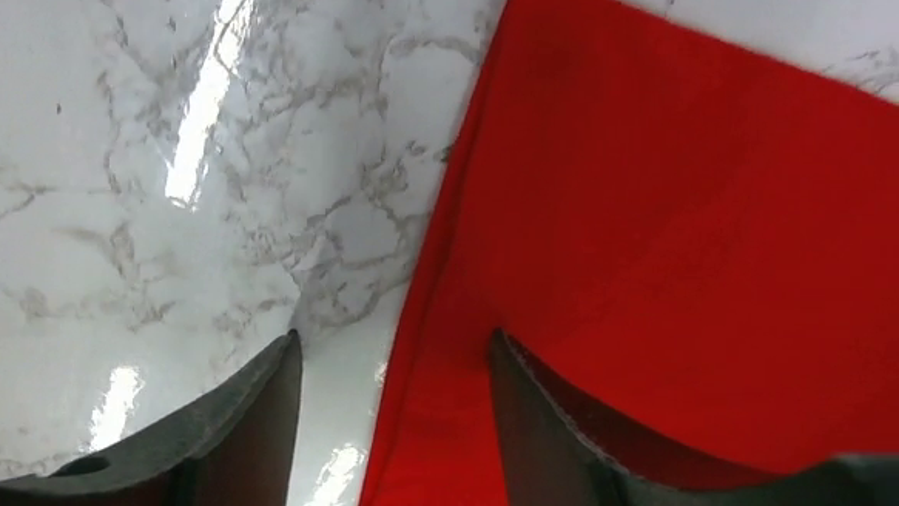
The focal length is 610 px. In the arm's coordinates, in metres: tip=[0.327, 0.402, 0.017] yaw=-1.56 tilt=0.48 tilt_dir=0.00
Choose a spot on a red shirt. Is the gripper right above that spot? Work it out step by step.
Red shirt: at (683, 202)
Where the gripper would land: (395, 345)
Offset right in the picture ≈ 0.064 m
Offset up in the picture ≈ 0.038 m
Picture right, in the arm's axes = (cos(yaw), sin(yaw)) = (cos(-1.56), sin(-1.56)) = (0.011, -1.000)
Picture up, in the arm's axes = (-sin(yaw), cos(yaw)) = (1.000, 0.011)
Move = offset right × picture right + offset up × picture up = 0.064 × (0.011, -1.000) + 0.038 × (1.000, 0.011) = (0.039, -0.064) m
Goal = tip + move = (0.327, 0.402) + (0.039, -0.064) = (0.366, 0.338) m
Distance to move = √(0.039² + (-0.064)²) = 0.075 m
Lined up (within 0.02 m)? 0.075 ≥ 0.02, so no
